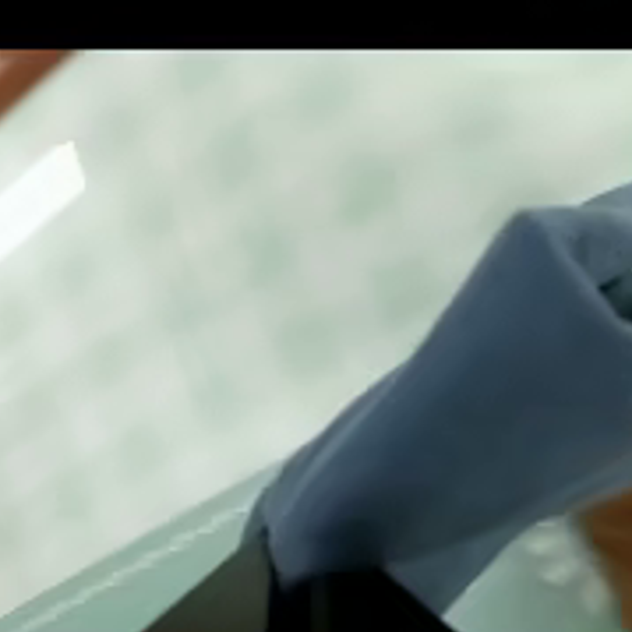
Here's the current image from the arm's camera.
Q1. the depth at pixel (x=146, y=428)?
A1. Approximately 0.634m

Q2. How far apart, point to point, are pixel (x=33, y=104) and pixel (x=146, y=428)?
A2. Approximately 0.294m

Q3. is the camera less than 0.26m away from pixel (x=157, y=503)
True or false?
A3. False

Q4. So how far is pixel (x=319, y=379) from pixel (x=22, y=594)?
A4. Approximately 0.341m

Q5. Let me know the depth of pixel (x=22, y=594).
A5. Approximately 0.678m

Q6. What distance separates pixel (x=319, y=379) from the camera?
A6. Approximately 0.574m

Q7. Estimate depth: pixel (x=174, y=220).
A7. Approximately 0.630m

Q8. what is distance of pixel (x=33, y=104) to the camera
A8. Approximately 0.696m

